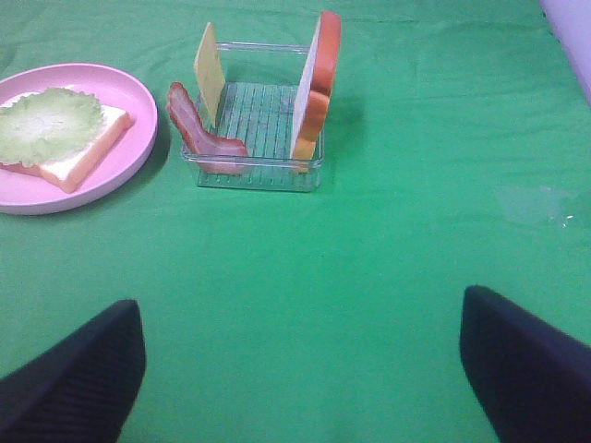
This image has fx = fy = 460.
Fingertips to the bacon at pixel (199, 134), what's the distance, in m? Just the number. 0.358
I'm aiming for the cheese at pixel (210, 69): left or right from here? left
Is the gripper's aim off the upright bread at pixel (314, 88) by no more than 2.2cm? no
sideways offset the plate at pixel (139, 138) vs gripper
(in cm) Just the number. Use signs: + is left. 15.6
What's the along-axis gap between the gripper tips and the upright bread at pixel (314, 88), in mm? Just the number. 285
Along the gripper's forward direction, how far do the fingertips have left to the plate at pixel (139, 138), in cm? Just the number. 38.3
